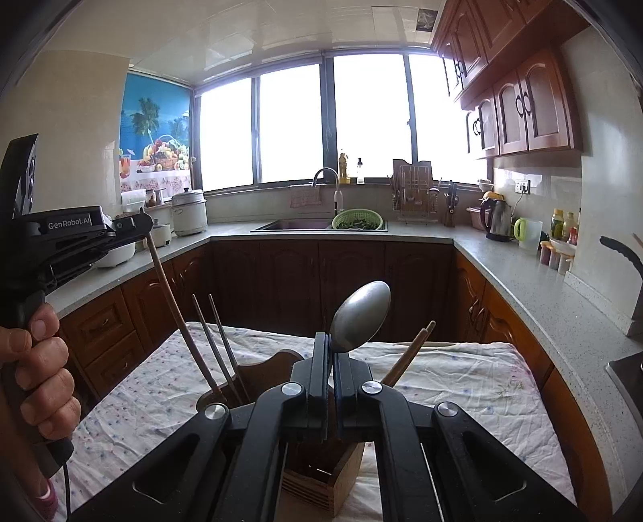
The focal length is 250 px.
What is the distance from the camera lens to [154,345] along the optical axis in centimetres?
101.7

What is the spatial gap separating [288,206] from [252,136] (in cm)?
79.9

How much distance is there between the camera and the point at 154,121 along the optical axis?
54.95 inches

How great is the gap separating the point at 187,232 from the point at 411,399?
1682 mm

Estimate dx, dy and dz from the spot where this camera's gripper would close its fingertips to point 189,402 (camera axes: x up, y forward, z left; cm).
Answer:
(-17.8, 20.3, 23.3)

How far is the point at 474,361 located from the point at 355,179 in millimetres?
1592

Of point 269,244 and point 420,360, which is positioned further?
point 269,244

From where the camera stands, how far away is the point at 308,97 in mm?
1695

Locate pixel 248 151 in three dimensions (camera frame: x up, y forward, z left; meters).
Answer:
(1.117, 1.959, 0.702)

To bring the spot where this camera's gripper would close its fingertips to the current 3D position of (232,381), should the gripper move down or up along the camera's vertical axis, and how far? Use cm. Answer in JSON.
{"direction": "down", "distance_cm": 7.2}

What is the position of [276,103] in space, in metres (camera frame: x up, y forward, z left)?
(1.517, 1.763, 0.444)

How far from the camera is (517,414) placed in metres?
0.256

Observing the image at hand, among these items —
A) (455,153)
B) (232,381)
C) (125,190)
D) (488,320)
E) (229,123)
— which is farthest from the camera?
(229,123)

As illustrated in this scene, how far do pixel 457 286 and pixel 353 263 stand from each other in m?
0.551

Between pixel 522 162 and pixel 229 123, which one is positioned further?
pixel 229 123

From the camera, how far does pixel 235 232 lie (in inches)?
59.02

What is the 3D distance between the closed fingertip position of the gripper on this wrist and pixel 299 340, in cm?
39.1

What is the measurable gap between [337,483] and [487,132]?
1636 millimetres

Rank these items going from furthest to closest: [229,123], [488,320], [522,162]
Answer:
[229,123], [522,162], [488,320]

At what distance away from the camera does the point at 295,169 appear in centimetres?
195.0

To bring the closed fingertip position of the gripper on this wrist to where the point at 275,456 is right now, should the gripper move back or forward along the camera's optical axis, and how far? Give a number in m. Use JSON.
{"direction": "back", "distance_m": 0.078}

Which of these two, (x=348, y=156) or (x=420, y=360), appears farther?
(x=348, y=156)

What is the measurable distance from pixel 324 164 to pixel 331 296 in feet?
3.666

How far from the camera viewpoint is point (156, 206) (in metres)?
1.482

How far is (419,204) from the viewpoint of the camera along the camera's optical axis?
1473 mm

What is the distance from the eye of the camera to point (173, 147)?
1702 mm

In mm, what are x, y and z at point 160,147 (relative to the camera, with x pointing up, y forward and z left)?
(1099, 1562, 1424)
